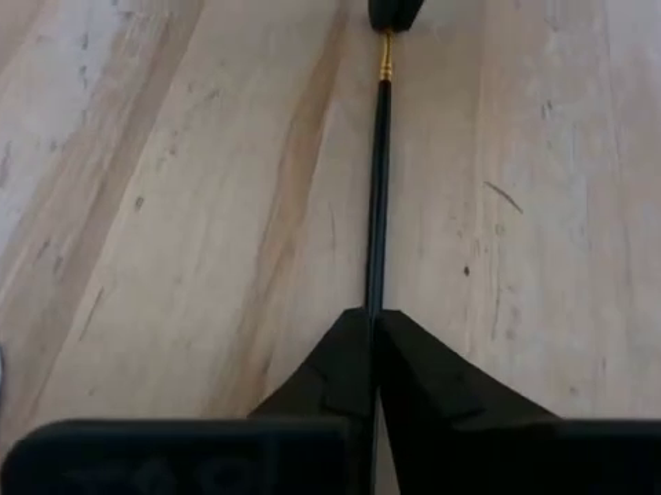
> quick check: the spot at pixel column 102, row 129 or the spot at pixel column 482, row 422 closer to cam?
the spot at pixel column 482, row 422
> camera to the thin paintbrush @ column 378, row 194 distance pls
108 millimeters
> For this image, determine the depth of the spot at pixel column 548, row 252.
108 millimeters
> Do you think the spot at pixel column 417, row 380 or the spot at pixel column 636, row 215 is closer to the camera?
the spot at pixel column 417, row 380
